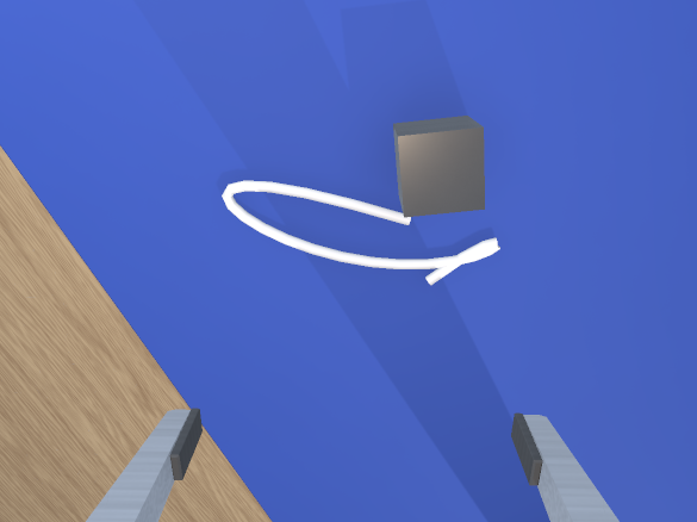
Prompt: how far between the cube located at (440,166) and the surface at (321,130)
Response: Just about 8 centimeters.

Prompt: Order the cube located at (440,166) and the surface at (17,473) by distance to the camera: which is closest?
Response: The cube located at (440,166), it seems.

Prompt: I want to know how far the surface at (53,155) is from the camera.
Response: 32 centimeters or so.

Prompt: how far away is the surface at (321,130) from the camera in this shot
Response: I'd say 31 centimeters.

